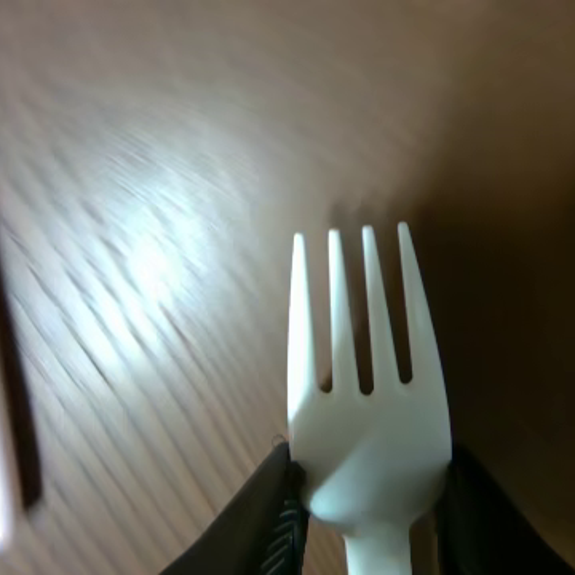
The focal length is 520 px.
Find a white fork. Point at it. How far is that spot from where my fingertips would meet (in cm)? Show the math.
Where the fingertips would meet: pixel (360, 472), depth ~ 9.5 cm
White fork: pixel (369, 440), depth ~ 7.9 cm
Forward = object depth - fingertip depth = 7.9 - 9.5 = -1.6 cm
Right of the fingertips ~ 0.2 cm
Down from the fingertips ~ -1.1 cm
Distance = sqrt(forward**2 + right**2 + down**2) = sqrt((-1.6)**2 + 0.2**2 + (-1.1)**2) = 2.0 cm
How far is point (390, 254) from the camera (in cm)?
8.8
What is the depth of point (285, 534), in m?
0.079
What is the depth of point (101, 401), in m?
0.104
